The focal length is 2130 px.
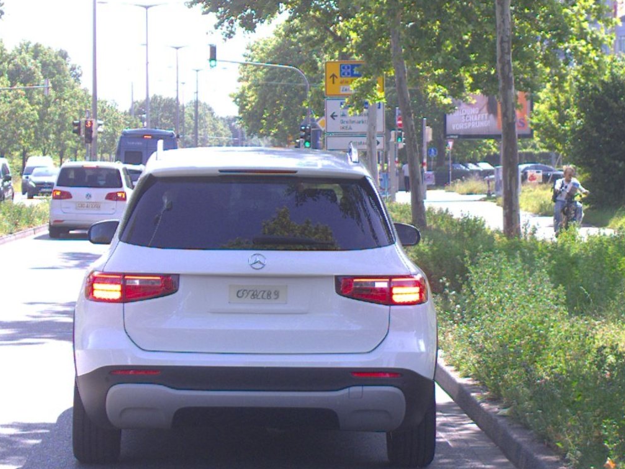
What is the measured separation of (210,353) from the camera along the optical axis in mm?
10006

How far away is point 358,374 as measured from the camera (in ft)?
32.7

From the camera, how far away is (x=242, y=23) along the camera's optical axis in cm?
7172

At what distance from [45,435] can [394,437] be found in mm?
2773

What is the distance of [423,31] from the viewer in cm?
4119

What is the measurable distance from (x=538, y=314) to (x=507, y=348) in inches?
19.4

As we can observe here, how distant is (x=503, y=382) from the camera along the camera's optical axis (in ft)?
43.5

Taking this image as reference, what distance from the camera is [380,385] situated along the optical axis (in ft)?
32.7

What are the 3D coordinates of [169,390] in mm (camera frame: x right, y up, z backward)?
(-665, -723, -9925)

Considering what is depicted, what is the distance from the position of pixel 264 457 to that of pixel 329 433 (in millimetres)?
586

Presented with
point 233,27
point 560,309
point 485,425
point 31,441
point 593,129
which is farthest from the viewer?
point 233,27

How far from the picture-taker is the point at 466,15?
133 feet

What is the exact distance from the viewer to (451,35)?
1617 inches

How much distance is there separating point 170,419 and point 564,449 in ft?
6.85

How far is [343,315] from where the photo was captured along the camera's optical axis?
32.9 feet

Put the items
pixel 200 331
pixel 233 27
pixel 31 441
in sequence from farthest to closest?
pixel 233 27 > pixel 31 441 > pixel 200 331

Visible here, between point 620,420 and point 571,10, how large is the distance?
3126 cm

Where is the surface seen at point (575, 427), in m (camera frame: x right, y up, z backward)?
(1.32, -0.96, -10.68)

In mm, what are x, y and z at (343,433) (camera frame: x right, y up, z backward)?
(146, -931, -10052)

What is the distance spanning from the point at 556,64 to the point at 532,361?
32154 millimetres

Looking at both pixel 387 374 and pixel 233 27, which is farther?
pixel 233 27

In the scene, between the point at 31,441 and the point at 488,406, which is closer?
the point at 31,441

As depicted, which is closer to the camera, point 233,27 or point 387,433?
point 387,433
